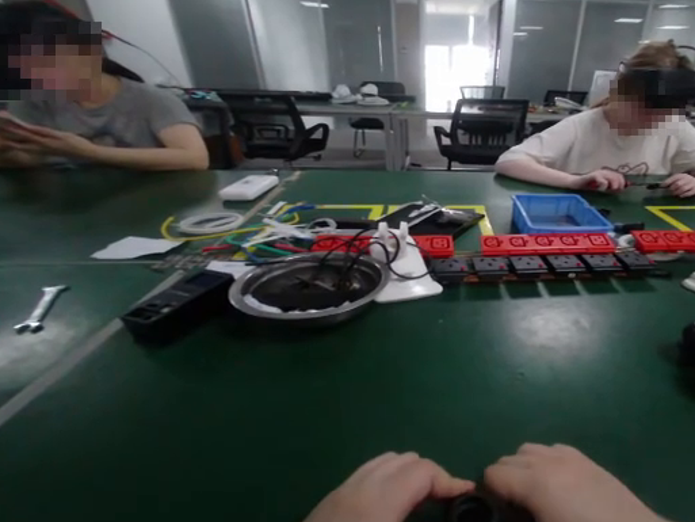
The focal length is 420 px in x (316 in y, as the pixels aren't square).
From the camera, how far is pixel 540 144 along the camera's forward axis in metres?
0.99

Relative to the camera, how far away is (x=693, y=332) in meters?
0.33

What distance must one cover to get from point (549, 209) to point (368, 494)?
25.95 inches

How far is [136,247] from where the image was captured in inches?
29.77

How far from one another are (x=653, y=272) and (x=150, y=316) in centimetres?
59.4

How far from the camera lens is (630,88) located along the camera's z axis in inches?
32.32

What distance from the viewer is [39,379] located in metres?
0.47

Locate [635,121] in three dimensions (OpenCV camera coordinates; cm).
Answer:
(69.7, -45.3, 84.6)

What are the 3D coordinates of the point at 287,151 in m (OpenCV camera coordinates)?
(-0.335, -0.931, 2.823)

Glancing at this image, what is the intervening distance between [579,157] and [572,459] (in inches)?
40.68

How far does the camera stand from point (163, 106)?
127.3 centimetres

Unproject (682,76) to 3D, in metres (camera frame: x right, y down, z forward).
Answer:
(0.731, -0.546, 0.719)

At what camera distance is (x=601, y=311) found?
0.45 m

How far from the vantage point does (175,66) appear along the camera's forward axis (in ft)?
18.51

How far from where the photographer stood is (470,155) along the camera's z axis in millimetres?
2453

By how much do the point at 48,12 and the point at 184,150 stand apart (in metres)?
0.45
